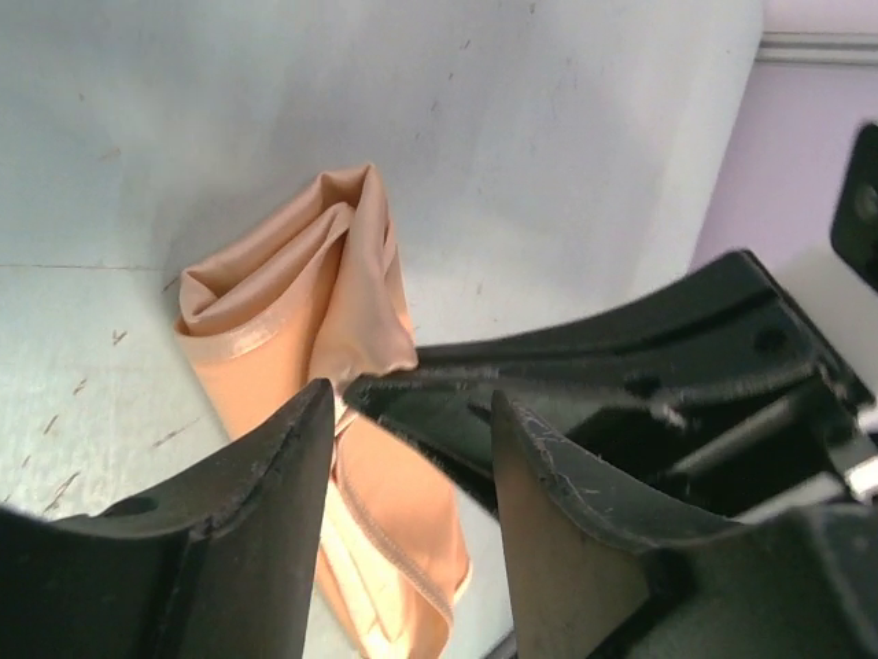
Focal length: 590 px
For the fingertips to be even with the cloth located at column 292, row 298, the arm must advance 3.1 centimetres.
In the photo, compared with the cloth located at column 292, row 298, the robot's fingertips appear lower.
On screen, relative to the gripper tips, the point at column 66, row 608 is lower.
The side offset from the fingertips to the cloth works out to 3.4 centimetres left.
